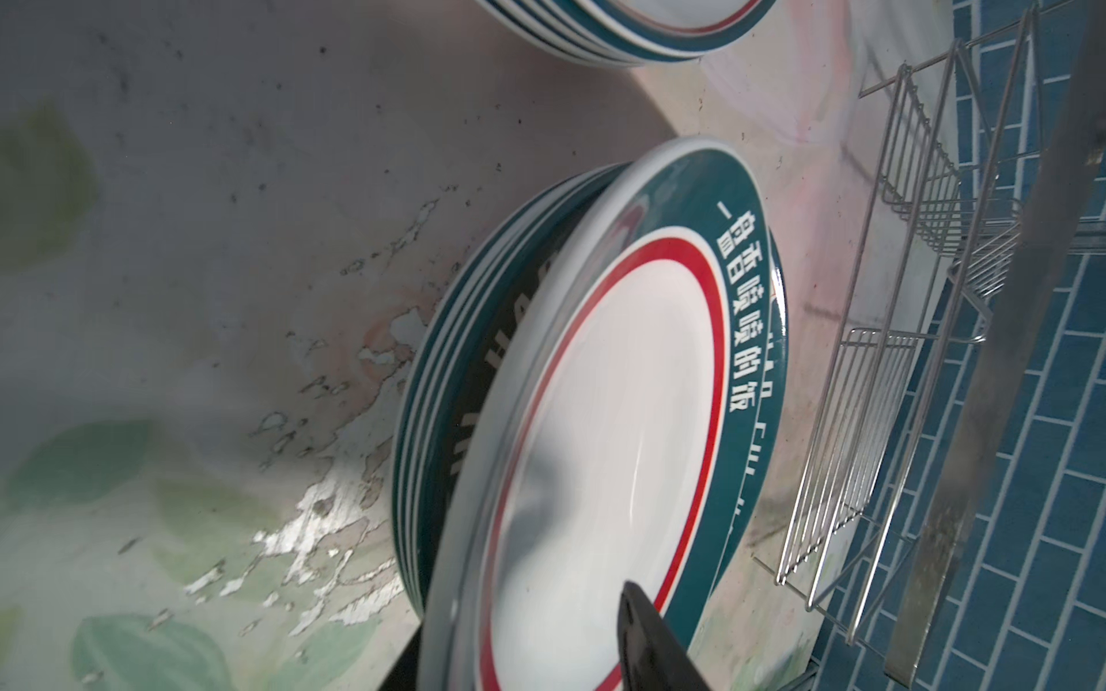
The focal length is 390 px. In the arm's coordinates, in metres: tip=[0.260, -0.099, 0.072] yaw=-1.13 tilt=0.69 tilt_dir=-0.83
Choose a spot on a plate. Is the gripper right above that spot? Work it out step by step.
Plate: pixel (612, 444)
Spot straight below the gripper: (427, 488)
Error right in the picture ≈ 0.063 m
Error up in the picture ≈ 0.009 m
Picture right, in the arm's axes = (cos(yaw), sin(yaw)) = (cos(-1.13), sin(-1.13)) = (0.427, -0.904)
Picture up, in the arm's axes = (-sin(yaw), cos(yaw)) = (0.904, 0.427)
Move = error right × picture right + error up × picture up = 0.063 × (0.427, -0.904) + 0.009 × (0.904, 0.427) = (0.035, -0.053) m
Goal = tip + move = (0.260, -0.099) + (0.035, -0.053) = (0.295, -0.152) m
Length of the move = √(0.035² + (-0.053)²) = 0.064 m
Lined up (within 0.02 m)? 0.064 ≥ 0.02, so no
